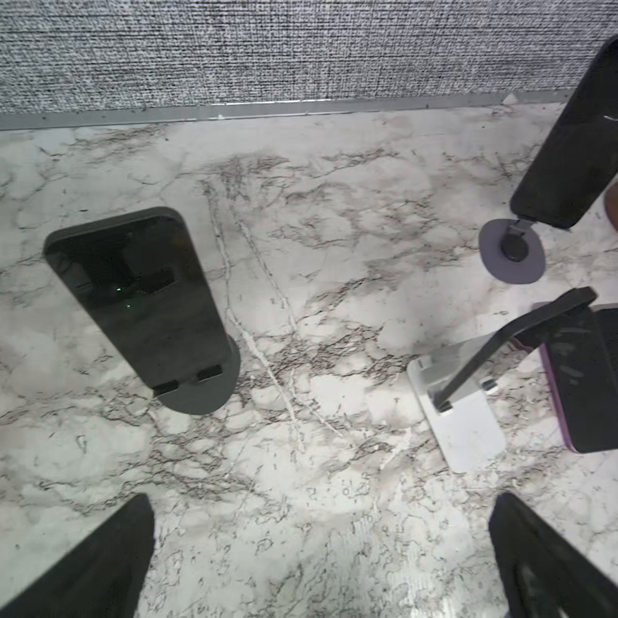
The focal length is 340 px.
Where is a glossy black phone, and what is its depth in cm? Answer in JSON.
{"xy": [125, 262], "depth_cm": 19.3}
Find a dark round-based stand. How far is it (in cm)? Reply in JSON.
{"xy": [513, 256], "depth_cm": 40.9}
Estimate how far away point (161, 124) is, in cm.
42.6
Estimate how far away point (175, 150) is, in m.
0.42
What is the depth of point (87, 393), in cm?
32.8
